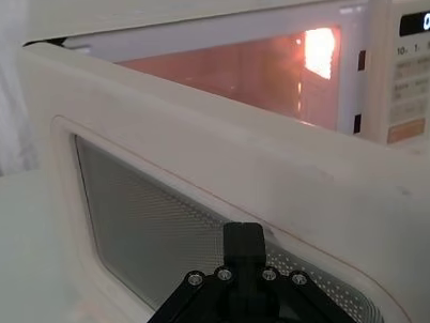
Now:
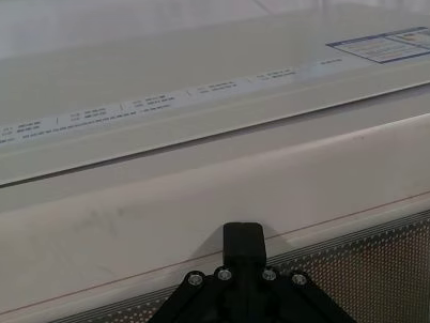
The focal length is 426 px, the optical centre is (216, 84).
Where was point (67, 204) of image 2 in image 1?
[159, 33]
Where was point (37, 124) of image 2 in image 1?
[120, 14]
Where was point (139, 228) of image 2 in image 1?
[188, 48]
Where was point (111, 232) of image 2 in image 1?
[176, 48]
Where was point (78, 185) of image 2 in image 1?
[161, 27]
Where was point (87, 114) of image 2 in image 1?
[146, 10]
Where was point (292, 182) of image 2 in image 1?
[258, 34]
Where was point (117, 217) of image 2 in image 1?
[179, 41]
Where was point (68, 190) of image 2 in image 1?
[158, 28]
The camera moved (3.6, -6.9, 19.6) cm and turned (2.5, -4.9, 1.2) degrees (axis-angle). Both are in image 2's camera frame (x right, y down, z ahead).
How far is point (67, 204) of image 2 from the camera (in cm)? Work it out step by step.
Same point in image 1: (159, 33)
Lens distortion: small
With the camera's turn undone = (159, 33) rotated by (-2.5, 4.9, -1.2) degrees = (195, 53)
Shift in y = 53 − 204 = -151 px
Pixels from centre = 53 − 84 = -31 px
Depth = (focal length × move down − pixels from centre × move ahead) ÷ shift = (426 × (-6.9) − (-31) × 19.6) ÷ (-151) = (-2939.4 − (-607.6)) ÷ (-151) = -2331.8 ÷ (-151) = 15.4 cm
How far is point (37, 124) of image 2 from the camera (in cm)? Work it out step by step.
Same point in image 1: (120, 14)
Lens distortion: small
With the camera's turn undone = (120, 14) rotated by (-2.5, 4.9, -1.2) degrees = (157, 36)
Shift in x = 157 − 37 = 120 px
Pixels from centre = 157 − 216 = -59 px
Depth = (focal length × move right − pixels from centre × move ahead) ÷ shift = (426 × 3.6 − (-59) × 19.6) ÷ 120 = (1533.6 − (-1156.4)) ÷ 120 = 2690 ÷ 120 = 22.4 cm
